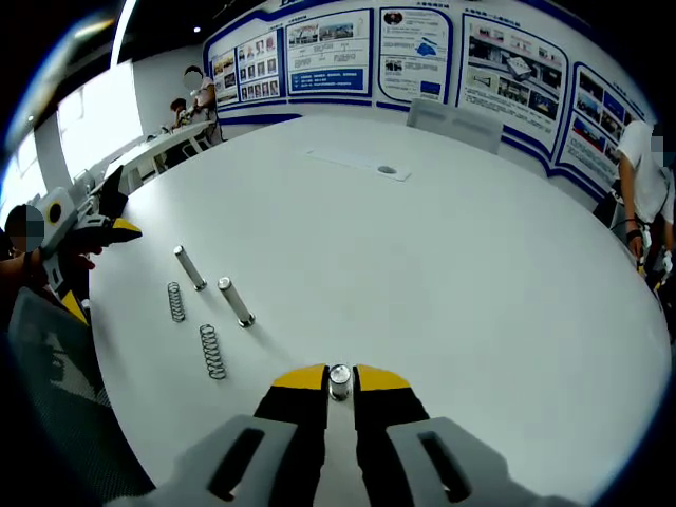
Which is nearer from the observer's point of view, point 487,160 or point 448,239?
point 448,239

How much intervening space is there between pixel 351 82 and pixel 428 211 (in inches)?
90.71

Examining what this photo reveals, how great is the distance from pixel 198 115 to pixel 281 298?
2724 mm

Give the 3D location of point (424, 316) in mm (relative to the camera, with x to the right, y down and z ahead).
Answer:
(79, 54, 199)

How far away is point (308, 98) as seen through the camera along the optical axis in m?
2.16

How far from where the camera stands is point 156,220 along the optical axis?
0.33 meters

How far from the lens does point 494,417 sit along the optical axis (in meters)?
0.12

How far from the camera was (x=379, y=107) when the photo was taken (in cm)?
183.9

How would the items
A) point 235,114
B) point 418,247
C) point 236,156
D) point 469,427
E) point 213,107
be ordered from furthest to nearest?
point 235,114, point 213,107, point 236,156, point 418,247, point 469,427

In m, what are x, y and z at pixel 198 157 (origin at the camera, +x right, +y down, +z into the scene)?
(-0.497, -0.354, 0.588)

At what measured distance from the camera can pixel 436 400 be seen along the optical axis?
0.14 m

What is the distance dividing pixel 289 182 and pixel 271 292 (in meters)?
0.25

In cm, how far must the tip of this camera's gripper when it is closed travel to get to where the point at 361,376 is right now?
3.9

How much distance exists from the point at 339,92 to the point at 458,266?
2.51 meters

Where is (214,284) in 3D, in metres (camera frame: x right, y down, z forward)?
(-0.145, 0.028, 0.223)

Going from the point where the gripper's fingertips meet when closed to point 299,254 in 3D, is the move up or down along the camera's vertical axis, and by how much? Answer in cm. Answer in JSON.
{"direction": "up", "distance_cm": 6.9}

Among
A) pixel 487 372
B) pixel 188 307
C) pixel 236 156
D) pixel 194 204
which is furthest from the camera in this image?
pixel 236 156

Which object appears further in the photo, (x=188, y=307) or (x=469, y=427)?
(x=188, y=307)

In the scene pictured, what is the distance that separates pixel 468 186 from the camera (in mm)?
412

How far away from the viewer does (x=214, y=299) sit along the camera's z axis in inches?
8.22

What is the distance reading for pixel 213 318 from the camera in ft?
0.63

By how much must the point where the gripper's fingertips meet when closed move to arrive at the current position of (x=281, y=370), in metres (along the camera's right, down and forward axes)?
(-0.054, 0.029, 0.037)

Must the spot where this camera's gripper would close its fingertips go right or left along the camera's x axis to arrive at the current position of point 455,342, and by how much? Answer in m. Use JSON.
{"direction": "right", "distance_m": 0.102}

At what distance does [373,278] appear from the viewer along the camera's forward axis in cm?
23.3

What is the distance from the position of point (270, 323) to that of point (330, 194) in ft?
0.78

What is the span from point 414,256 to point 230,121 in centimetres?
438.0

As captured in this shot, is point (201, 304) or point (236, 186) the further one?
point (236, 186)
